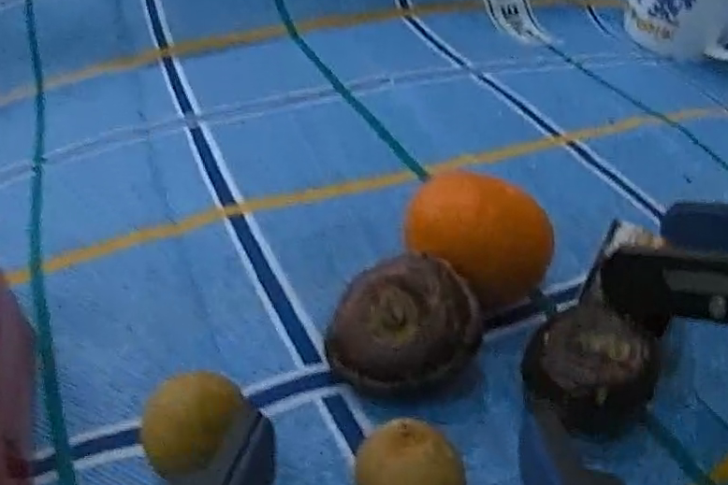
Which one is physically more compact, the dark purple fruit at (405, 325) or the small yellow fruit at (411, 477)?
Answer:
The small yellow fruit
When the small yellow fruit at (411, 477) is moved to the dark purple fruit at (405, 325), is the motion up or down in the image?
Answer:
Up
